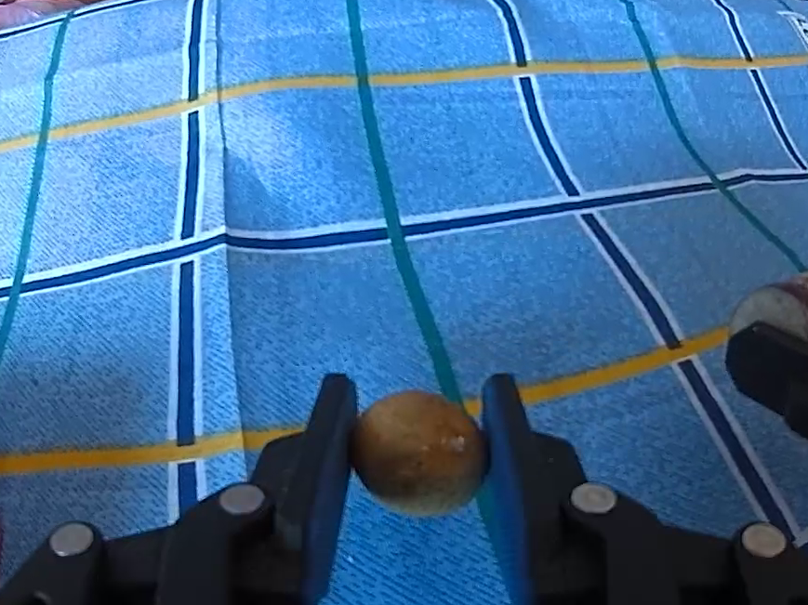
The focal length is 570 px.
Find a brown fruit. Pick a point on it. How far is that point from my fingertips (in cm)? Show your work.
Where the fingertips would meet: pixel (417, 396), depth ≈ 13.1 cm
Brown fruit: pixel (416, 449), depth ≈ 10.1 cm
Forward = object depth − fingertip depth = 10.1 − 13.1 = -3.0 cm
Right of the fingertips ≈ 0.0 cm
Down from the fingertips ≈ 0.2 cm
Total distance = √(forward² + right² + down²) = √((-3.0)² + 0.0² + 0.2²) = 3.0 cm
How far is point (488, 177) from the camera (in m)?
0.233
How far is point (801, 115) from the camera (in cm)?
28.2
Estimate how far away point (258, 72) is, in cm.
24.1
